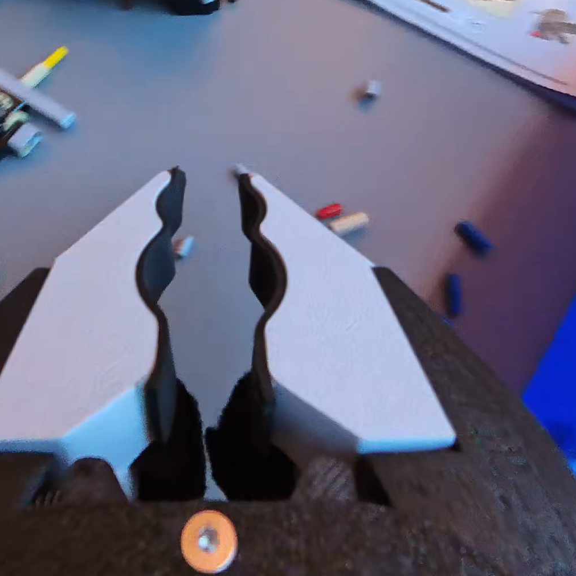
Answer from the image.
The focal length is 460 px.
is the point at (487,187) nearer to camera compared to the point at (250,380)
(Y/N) N.
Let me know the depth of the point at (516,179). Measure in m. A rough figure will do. 0.23 meters.
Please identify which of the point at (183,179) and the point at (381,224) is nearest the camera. The point at (183,179).
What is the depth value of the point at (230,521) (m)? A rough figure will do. 0.06 meters.
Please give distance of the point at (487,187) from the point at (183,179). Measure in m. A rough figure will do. 0.15 meters.
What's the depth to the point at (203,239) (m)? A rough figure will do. 0.20 meters.
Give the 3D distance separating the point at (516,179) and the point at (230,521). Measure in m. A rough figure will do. 0.22 meters.
